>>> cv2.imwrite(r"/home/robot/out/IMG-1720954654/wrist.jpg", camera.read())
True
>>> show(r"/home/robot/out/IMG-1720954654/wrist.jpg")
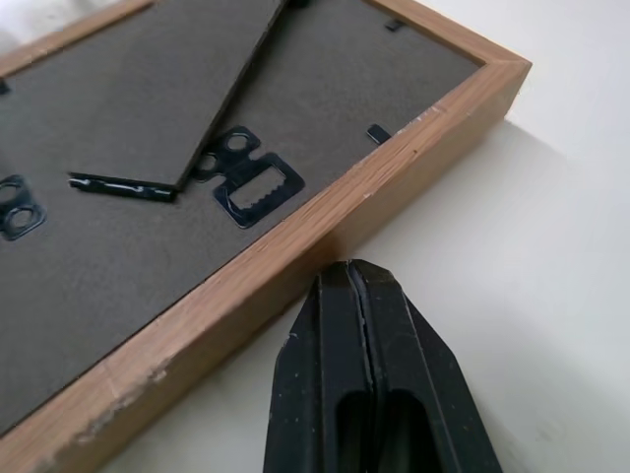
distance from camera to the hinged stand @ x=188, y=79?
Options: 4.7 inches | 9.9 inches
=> 4.7 inches
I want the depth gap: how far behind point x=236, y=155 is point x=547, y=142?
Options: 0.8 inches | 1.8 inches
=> 0.8 inches
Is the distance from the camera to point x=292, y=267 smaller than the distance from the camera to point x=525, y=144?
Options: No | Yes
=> Yes
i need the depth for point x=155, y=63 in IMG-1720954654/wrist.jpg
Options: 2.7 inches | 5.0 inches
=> 5.0 inches
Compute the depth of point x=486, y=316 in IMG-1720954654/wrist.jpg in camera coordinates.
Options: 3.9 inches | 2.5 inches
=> 3.9 inches
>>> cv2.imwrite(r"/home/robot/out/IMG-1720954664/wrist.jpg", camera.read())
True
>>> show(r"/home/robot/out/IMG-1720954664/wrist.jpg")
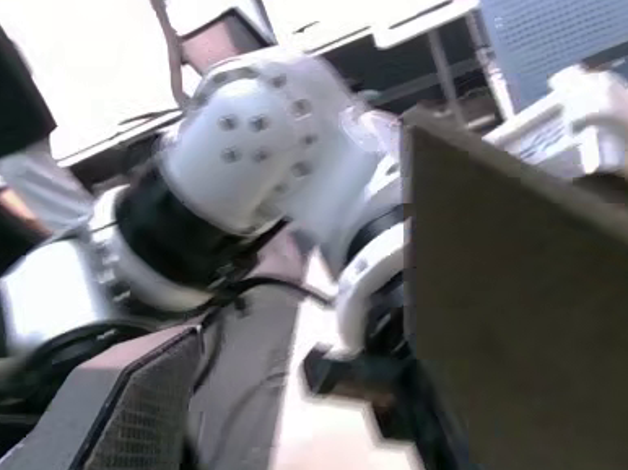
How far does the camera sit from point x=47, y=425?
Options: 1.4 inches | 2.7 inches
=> 2.7 inches
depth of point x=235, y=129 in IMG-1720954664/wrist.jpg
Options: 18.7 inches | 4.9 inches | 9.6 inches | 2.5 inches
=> 9.6 inches
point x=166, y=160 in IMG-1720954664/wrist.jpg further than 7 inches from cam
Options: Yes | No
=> Yes
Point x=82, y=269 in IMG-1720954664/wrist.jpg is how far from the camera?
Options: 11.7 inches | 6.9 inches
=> 11.7 inches
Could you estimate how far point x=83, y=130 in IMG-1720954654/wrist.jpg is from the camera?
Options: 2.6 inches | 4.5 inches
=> 4.5 inches
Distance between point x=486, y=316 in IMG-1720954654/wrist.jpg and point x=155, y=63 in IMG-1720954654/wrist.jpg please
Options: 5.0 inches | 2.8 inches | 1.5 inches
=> 5.0 inches
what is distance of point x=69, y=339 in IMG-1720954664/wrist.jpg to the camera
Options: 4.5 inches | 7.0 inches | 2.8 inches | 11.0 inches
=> 11.0 inches
